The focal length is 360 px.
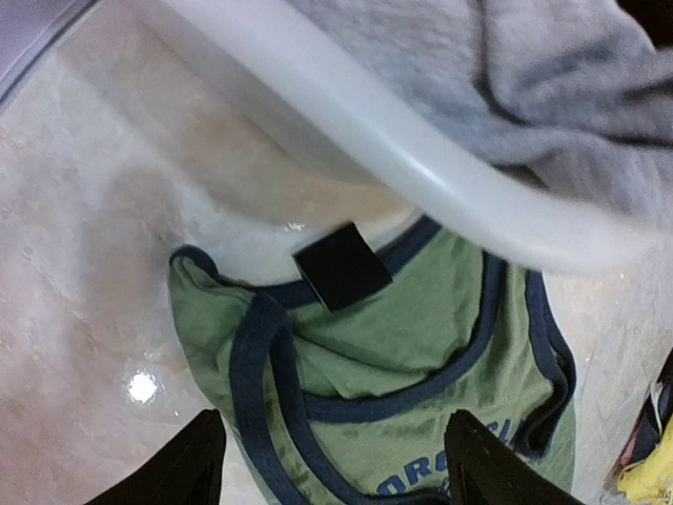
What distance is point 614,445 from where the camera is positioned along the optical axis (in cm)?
35.7

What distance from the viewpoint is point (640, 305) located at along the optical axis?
0.325 m

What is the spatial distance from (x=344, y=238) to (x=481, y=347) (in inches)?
5.20

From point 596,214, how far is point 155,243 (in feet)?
0.615

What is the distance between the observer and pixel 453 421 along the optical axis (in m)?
0.089

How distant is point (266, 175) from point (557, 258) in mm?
154

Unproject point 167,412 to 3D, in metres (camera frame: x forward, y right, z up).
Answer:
(0.181, -0.098, -0.098)

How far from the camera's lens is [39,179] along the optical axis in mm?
149

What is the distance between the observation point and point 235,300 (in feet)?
0.528

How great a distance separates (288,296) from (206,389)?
0.223 ft

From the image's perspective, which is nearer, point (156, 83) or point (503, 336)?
point (156, 83)

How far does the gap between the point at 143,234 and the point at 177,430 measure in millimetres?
119

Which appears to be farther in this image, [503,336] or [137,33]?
[503,336]

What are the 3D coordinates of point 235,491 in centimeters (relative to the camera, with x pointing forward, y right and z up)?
(19.7, -6.7, -16.5)

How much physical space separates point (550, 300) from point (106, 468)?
357 millimetres

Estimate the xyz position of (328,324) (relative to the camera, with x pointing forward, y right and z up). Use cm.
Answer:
(20.3, -0.3, -4.5)

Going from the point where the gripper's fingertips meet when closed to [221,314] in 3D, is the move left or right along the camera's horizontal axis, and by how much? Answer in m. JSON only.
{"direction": "left", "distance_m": 0.053}

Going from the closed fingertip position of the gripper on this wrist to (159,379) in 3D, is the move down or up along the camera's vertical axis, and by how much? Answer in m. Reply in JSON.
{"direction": "down", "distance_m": 0.023}

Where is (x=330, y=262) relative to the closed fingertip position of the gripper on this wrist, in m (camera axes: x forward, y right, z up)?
(0.105, -0.002, 0.044)

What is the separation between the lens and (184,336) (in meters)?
0.162

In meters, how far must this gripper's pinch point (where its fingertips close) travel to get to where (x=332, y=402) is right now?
0.121

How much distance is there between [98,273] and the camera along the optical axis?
164 millimetres

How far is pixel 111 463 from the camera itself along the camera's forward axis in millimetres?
171

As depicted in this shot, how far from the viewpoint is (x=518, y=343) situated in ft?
0.802

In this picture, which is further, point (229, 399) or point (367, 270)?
point (367, 270)
